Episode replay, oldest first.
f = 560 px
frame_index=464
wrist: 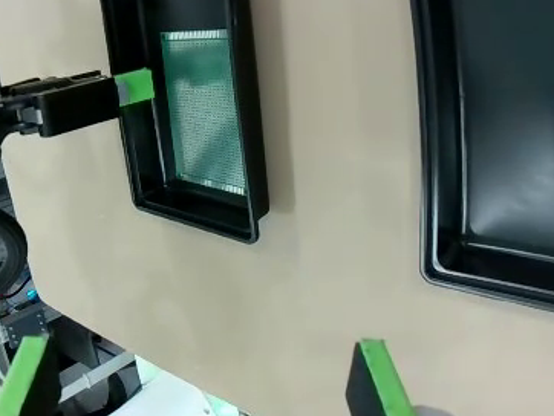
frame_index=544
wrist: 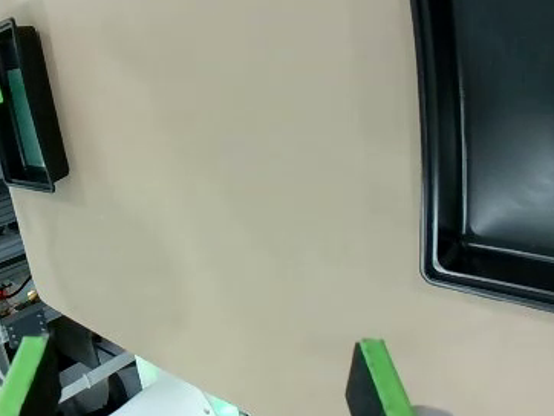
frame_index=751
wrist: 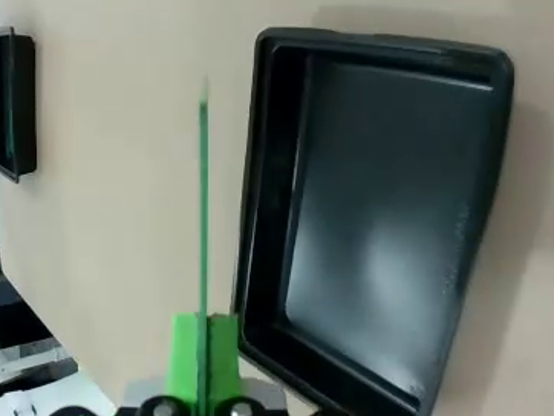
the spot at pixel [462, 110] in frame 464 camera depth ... 27.0 cm
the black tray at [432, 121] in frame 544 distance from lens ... 25.7 cm
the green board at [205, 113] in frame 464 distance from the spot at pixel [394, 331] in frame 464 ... 20.0 cm
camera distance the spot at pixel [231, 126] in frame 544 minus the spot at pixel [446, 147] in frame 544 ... 11.3 cm
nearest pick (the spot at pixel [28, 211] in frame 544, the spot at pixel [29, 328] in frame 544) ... the spot at pixel [28, 211] in frame 544
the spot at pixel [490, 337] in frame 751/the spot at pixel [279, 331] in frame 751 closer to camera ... the spot at pixel [490, 337] in frame 751
